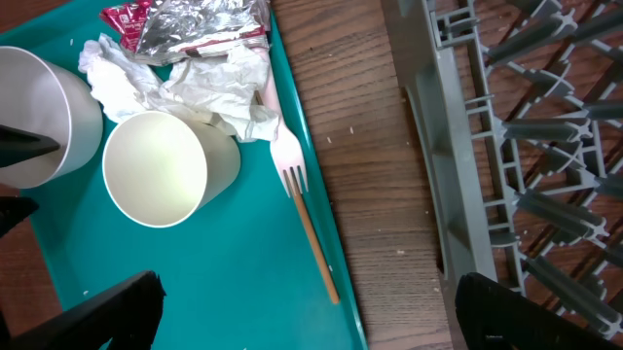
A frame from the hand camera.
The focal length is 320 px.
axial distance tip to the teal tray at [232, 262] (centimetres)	16.3
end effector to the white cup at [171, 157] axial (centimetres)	17.1
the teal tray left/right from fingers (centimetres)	left by 7.3
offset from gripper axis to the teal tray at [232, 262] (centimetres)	left by 7.3 and down by 12.7
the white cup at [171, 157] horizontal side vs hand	left
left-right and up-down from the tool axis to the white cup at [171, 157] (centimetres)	left by 11.5 and down by 2.5
